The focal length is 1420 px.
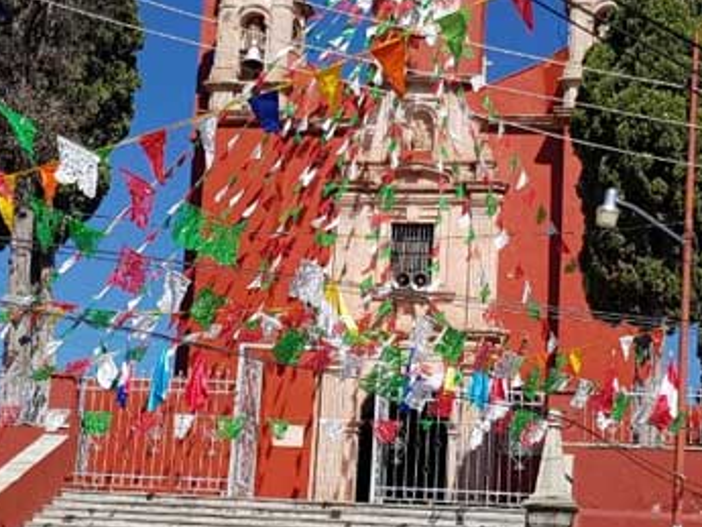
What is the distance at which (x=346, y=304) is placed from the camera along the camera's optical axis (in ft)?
85.5

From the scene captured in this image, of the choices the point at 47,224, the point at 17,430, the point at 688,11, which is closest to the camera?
the point at 47,224

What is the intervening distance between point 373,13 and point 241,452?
7.96 meters

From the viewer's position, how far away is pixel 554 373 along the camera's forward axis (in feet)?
75.1

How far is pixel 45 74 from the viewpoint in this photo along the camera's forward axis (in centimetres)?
2584

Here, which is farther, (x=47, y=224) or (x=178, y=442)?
(x=178, y=442)

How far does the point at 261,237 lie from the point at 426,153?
3.61 meters

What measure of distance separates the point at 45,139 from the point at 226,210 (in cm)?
359

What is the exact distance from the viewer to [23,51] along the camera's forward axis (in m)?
25.8

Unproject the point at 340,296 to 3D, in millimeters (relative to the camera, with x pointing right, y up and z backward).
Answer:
(-188, -594, -25968)

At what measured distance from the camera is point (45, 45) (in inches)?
1018

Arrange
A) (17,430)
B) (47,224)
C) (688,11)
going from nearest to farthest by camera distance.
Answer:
(47,224) < (17,430) < (688,11)

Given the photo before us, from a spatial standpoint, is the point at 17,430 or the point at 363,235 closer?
the point at 17,430

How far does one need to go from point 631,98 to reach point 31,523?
12464 millimetres

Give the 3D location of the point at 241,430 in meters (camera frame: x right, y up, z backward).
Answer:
(-1.86, -2.82, -24.01)

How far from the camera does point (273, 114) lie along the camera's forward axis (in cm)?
1524

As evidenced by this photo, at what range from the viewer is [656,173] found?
25.3 meters

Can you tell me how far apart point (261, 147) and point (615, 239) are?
677cm

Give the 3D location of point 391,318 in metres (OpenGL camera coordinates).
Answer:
(0.73, -0.99, -25.67)

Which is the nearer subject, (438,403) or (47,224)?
(47,224)

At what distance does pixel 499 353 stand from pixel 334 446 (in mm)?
3657

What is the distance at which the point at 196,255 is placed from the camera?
26453 mm

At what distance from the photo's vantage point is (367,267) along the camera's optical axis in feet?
87.2
